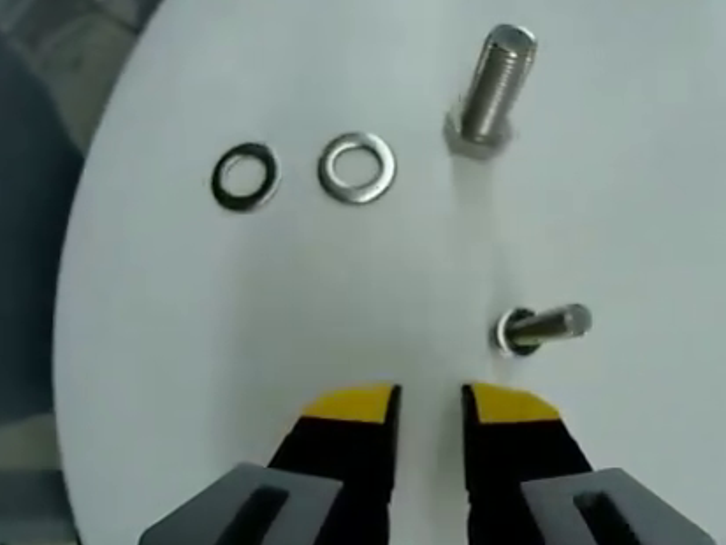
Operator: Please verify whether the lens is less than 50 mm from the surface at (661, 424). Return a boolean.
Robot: false
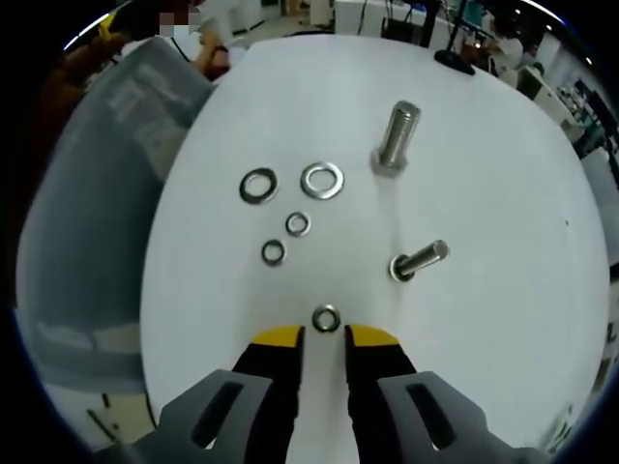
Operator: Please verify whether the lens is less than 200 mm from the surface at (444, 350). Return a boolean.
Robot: true
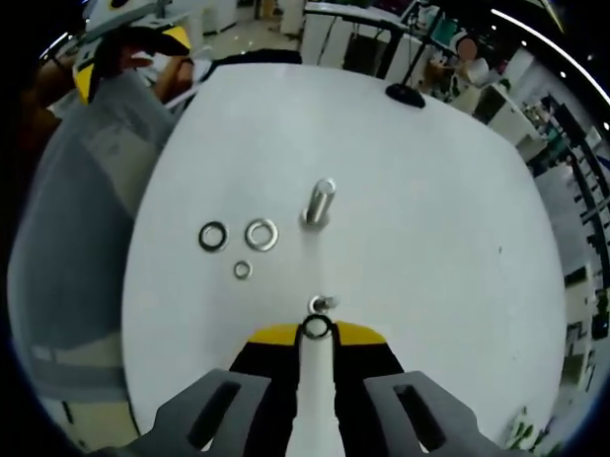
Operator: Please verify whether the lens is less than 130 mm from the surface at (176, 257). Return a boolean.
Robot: false
